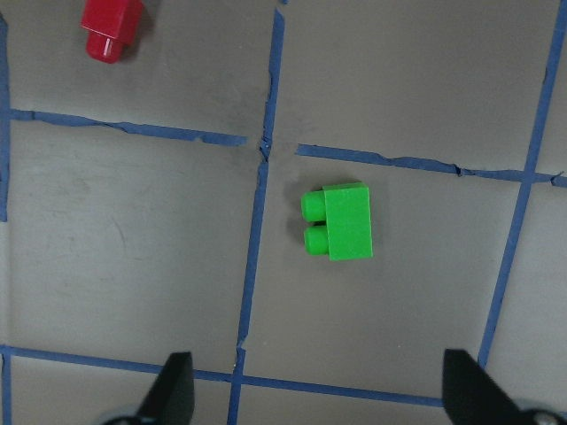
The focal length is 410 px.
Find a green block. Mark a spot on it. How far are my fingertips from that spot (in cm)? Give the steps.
Where the fingertips would meet: pixel (315, 360), depth ≈ 16.0 cm
Green block: pixel (337, 208), depth ≈ 35.0 cm
Forward = object depth − fingertip depth = 35.0 − 16.0 = 19.0 cm
Right of the fingertips ≈ 3.3 cm
Down from the fingertips ≈ -6.1 cm
Total distance = √(forward² + right² + down²) = √(19.0² + 3.3² + (-6.1)²) = 20.2 cm
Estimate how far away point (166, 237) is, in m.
0.392
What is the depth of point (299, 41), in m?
0.352
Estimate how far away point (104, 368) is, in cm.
42.2
